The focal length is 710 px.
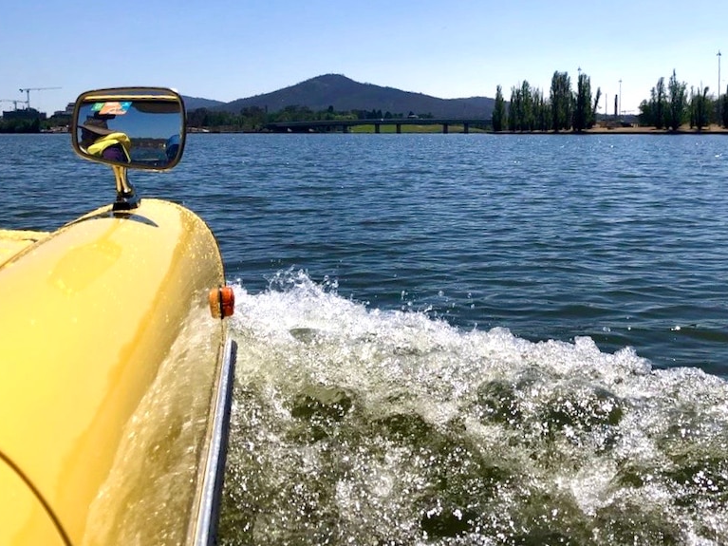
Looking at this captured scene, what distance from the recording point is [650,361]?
16.9 ft

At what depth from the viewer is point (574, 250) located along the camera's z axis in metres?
10.00

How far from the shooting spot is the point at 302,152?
52.0 m

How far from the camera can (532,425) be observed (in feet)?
11.3

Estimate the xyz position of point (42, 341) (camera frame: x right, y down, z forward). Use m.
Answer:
(-0.55, 0.12, 1.22)

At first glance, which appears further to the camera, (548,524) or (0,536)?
(548,524)

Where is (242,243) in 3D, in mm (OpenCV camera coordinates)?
(-1772, -429, 10417)

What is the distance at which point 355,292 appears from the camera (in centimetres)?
752

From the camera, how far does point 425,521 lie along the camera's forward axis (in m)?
2.69

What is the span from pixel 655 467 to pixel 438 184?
1864 cm

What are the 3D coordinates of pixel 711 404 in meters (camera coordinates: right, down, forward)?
(1.84, 0.70, 3.72)

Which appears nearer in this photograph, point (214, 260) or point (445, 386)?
point (214, 260)

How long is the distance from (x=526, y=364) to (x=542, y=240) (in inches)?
271

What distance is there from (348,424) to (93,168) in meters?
25.5

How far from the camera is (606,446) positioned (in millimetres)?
3251

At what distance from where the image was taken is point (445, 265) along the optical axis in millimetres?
8964

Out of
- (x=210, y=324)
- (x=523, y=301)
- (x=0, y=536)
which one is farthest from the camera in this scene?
(x=523, y=301)

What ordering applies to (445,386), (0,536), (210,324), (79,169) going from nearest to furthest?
(0,536) → (210,324) → (445,386) → (79,169)

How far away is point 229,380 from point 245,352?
6.45ft

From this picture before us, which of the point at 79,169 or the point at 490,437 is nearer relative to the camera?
the point at 490,437

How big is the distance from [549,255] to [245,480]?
7372 millimetres

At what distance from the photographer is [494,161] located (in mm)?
36922

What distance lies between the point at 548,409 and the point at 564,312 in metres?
3.20
